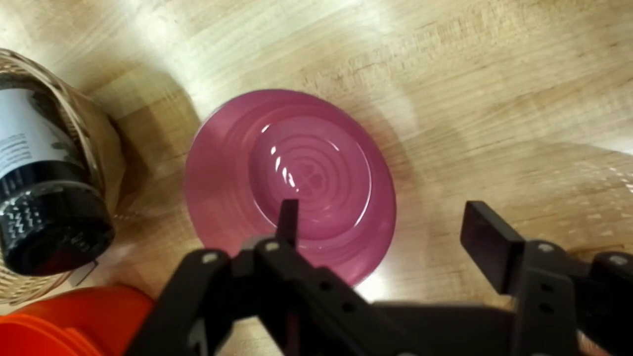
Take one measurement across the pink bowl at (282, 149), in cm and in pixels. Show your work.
Physical span: about 13.2 cm
Edges: (188, 154), (395, 206)
Apparent span = sqrt((395 - 188)^2 + (206 - 154)^2) = 213 px
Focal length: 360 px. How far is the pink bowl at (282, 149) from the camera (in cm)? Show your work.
Depth = focal length * physical span / apparent span = 360 * 13.2 / 213 = 22.3 cm
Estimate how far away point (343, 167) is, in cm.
21.3
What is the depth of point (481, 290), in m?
0.22
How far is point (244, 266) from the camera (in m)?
0.12
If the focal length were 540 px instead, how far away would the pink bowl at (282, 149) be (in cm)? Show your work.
Depth = focal length * physical span / apparent span = 540 * 13.2 / 213 = 33.5 cm
